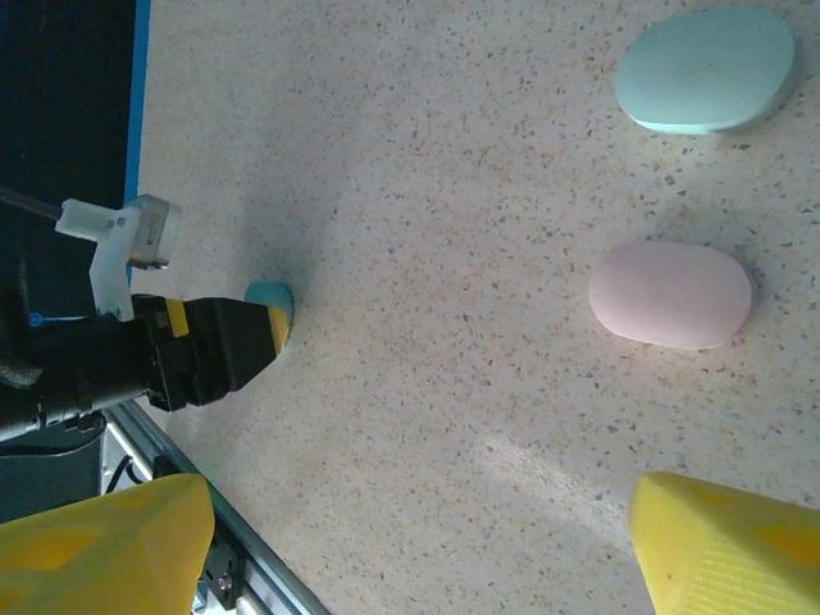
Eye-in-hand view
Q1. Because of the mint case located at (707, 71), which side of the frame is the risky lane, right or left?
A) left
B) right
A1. B) right

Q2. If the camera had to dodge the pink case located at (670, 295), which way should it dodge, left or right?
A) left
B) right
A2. A) left

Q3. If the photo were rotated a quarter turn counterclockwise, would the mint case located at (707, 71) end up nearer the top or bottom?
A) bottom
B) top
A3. B) top

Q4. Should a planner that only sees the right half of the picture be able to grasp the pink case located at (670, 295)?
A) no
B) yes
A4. B) yes

